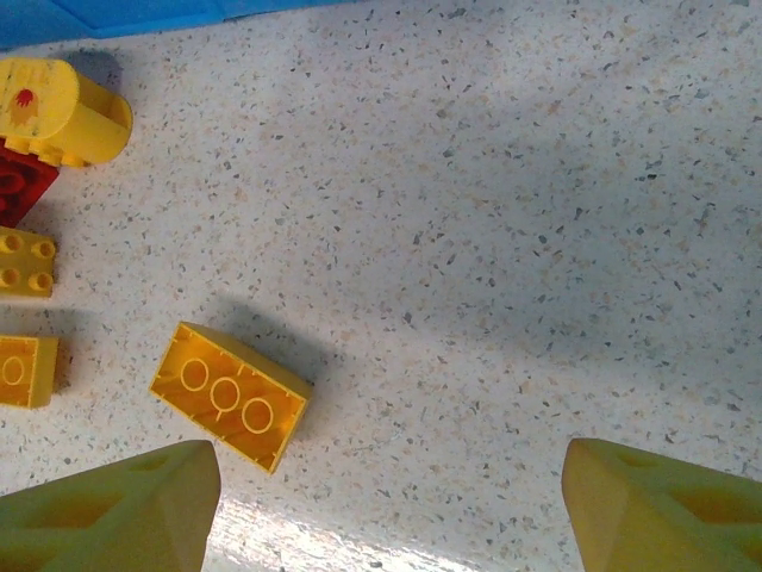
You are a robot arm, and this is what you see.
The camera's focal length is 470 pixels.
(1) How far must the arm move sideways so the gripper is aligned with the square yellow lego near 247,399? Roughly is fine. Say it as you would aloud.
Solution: Two inches left.
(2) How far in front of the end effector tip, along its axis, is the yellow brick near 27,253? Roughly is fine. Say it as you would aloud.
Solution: Six inches.
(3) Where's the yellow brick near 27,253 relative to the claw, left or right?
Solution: Left.
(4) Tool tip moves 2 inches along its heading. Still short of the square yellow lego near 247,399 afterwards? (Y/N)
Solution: Y.
